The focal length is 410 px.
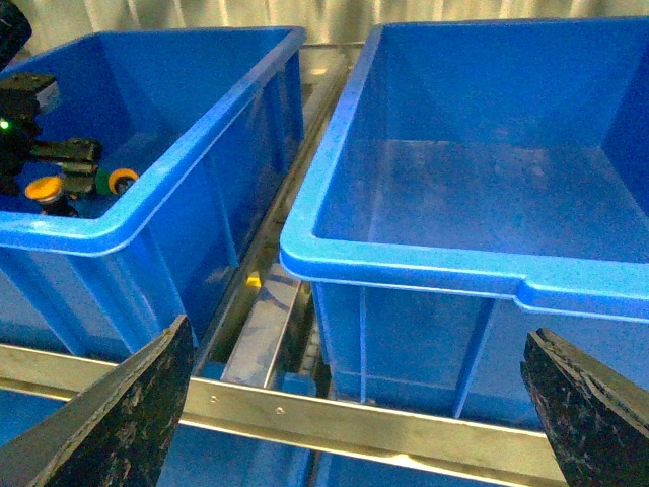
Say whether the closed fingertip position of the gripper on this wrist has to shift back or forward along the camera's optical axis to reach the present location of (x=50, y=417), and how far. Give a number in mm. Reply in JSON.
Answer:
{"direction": "back", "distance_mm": 33}

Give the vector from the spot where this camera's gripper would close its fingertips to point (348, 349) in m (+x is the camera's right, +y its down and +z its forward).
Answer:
(0.008, 0.046, 0.173)

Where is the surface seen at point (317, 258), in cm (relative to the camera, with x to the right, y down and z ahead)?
(-0.3, 0.5, 19.7)

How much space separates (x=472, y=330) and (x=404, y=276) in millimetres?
64

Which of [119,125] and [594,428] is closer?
[594,428]

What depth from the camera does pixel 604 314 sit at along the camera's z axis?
6.76 inches

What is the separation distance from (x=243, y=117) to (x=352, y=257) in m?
0.28

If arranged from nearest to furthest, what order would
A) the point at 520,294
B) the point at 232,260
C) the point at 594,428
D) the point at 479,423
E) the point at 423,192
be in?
the point at 594,428, the point at 520,294, the point at 479,423, the point at 232,260, the point at 423,192

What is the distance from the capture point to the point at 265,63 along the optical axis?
456 mm

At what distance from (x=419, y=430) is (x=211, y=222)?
243mm

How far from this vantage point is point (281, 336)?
0.35 m

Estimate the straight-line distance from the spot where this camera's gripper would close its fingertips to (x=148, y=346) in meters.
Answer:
0.05

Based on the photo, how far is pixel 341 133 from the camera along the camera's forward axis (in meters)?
0.31

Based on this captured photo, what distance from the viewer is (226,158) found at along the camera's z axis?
0.38 meters

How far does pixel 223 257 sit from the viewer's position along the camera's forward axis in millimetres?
403

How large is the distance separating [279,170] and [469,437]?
1.285ft

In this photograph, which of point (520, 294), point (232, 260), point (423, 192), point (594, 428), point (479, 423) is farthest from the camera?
point (423, 192)

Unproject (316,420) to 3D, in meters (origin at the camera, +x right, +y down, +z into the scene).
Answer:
(-0.006, 0.136, 0.317)

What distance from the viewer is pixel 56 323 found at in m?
0.31

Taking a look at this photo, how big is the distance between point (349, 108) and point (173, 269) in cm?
19.8

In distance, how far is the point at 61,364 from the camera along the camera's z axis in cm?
34.3

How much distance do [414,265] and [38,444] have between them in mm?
155

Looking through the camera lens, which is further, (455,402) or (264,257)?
(264,257)

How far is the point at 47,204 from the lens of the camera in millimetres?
403

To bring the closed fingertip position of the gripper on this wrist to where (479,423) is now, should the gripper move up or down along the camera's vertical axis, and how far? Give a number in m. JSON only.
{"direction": "down", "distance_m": 0.100}

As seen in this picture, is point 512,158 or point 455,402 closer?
point 455,402

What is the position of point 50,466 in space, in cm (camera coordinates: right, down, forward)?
(-4.0, 3.1, 5.8)
